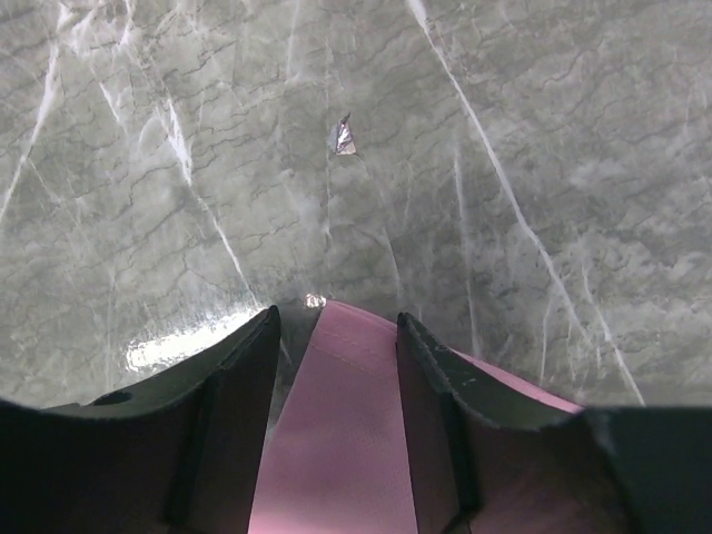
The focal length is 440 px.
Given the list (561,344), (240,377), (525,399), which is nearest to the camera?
(525,399)

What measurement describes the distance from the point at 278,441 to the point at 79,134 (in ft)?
0.43

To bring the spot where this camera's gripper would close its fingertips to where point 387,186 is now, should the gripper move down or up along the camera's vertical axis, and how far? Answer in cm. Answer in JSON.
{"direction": "up", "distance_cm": 4.7}

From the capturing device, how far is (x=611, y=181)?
0.509 feet

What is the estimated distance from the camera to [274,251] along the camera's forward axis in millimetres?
155

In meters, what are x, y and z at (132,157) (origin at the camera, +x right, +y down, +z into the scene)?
(-0.080, -0.041, 0.156)

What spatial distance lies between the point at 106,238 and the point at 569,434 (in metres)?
0.16

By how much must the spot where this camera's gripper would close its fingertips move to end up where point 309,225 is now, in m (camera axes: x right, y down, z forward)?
(-0.010, -0.034, 0.006)

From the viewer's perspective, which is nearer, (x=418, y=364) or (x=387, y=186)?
(x=418, y=364)

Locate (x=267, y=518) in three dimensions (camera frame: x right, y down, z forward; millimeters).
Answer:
(-30, 86, 150)

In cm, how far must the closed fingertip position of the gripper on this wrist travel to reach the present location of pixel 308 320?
1.1

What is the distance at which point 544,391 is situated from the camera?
0.503 feet

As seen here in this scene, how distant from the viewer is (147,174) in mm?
156

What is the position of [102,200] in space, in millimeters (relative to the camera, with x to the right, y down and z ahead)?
(-91, -25, 156)

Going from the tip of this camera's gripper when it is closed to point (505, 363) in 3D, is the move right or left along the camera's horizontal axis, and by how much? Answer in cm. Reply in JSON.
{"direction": "right", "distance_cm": 5.9}

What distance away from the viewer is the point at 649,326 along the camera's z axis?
0.505ft

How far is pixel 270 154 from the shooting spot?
0.16 meters

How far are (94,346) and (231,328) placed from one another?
0.165 feet

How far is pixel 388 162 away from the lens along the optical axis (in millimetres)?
156

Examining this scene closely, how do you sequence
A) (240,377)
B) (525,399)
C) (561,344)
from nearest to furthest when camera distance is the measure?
(525,399), (240,377), (561,344)

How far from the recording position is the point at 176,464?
6.7 centimetres

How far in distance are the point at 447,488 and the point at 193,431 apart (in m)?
0.04

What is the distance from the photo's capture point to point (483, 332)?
15.4 centimetres

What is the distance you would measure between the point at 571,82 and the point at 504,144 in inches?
1.32

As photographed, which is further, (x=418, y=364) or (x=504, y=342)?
(x=504, y=342)

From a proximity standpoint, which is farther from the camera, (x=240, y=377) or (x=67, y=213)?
(x=67, y=213)

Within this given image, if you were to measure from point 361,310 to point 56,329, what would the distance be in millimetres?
110
